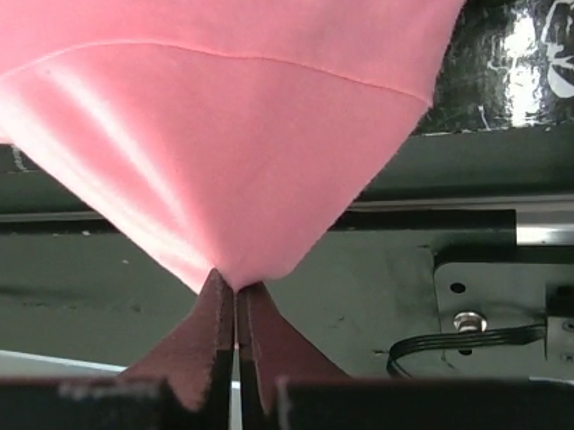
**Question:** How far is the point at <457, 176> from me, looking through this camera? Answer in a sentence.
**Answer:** Its depth is about 22.8 cm.

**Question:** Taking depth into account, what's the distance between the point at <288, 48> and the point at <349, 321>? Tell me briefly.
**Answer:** approx 14.7 cm

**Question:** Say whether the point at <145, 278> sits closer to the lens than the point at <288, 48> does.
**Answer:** No

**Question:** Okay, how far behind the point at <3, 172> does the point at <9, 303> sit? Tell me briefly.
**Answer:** 8.3 cm farther.

